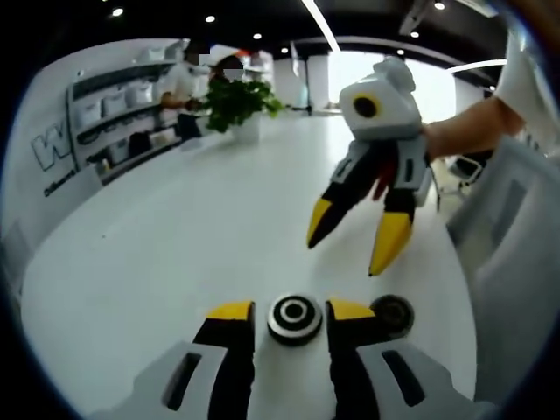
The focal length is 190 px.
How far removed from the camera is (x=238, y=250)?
211 millimetres

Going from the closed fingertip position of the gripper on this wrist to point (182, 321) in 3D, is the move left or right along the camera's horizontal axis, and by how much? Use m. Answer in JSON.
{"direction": "left", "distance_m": 0.099}

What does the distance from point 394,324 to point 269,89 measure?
795 mm

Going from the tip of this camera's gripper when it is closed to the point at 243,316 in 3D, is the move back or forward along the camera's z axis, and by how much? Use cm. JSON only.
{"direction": "back", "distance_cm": 2.6}

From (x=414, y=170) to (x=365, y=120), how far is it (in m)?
0.064

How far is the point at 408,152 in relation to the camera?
0.442ft

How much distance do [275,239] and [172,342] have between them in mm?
163

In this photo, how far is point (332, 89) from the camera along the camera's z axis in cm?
424.0

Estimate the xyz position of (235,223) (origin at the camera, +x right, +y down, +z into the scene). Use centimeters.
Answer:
(-7.0, 1.2, 25.6)

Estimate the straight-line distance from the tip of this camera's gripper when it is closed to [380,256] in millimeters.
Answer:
69

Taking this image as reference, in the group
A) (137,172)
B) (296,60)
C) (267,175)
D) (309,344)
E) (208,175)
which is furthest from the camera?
(296,60)

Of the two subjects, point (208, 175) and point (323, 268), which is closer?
point (323, 268)

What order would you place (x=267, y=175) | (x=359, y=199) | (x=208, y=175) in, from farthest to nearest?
(x=208, y=175), (x=267, y=175), (x=359, y=199)

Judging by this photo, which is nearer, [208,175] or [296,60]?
[208,175]

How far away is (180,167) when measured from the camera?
54.3 centimetres

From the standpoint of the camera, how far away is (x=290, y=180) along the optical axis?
1.200 ft

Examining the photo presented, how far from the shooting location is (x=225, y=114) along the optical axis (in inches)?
24.10

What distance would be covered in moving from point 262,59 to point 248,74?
0.729m

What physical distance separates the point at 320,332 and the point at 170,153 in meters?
1.042

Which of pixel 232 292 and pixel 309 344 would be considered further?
pixel 232 292

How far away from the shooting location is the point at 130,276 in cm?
17.1

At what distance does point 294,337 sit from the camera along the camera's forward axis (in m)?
0.108

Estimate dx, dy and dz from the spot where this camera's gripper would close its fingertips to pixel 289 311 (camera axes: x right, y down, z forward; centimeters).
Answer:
(-0.1, 1.3, 0.8)

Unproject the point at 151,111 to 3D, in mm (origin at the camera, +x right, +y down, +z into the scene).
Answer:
(-1886, -1453, 1810)

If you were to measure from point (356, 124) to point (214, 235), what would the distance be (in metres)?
0.215

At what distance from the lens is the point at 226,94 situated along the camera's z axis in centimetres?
57.1

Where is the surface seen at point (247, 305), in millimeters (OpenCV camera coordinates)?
(-23, 55, 101)
